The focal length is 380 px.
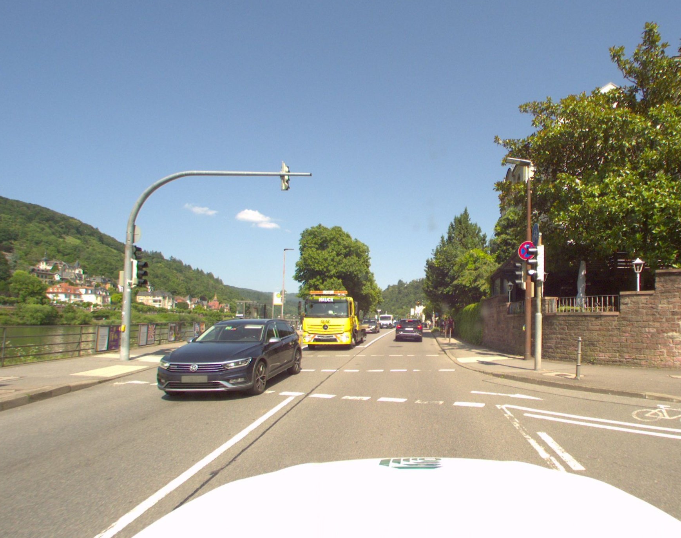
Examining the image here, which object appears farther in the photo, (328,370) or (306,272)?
(306,272)

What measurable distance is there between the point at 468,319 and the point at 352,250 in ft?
136

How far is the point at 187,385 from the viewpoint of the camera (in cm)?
750

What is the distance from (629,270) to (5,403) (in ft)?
64.2

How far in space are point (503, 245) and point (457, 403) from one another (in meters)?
22.8

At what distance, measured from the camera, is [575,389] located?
655 cm

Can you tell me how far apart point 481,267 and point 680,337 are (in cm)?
1605

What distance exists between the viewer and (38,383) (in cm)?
903

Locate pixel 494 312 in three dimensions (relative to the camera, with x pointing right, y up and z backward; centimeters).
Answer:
(719, -194, -1669)

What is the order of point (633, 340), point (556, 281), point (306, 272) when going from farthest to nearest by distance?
point (306, 272) → point (556, 281) → point (633, 340)

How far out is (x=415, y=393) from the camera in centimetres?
701

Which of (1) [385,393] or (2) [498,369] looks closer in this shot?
(1) [385,393]

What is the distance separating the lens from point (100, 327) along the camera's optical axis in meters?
14.9

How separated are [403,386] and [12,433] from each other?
604cm

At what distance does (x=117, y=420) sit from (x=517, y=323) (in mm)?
11817

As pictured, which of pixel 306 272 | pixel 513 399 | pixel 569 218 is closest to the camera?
pixel 513 399

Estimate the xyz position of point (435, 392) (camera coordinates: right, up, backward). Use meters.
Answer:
(1.84, -2.36, -6.97)

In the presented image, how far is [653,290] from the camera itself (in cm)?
850

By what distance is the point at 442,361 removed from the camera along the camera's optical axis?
1242 centimetres

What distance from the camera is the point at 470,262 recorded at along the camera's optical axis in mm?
26108

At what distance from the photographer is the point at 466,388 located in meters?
7.24

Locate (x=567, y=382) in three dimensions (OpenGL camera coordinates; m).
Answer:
(4.56, -2.23, -6.83)

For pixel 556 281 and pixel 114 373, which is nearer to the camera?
pixel 114 373
